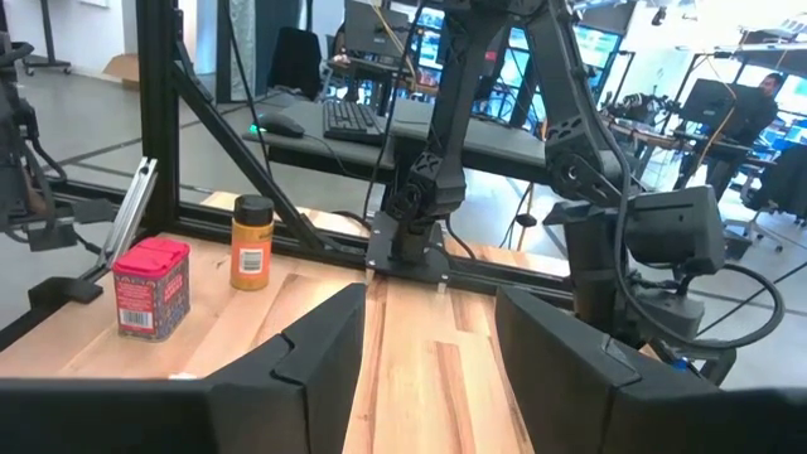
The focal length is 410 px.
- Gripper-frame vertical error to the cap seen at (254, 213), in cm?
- 9.3 centimeters down
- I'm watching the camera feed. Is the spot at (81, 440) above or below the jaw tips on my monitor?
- below
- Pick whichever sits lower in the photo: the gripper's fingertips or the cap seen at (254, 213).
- the gripper's fingertips
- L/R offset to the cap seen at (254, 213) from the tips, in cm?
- 18.0 centimeters left
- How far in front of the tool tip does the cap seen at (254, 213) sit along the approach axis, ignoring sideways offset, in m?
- 0.351 meters
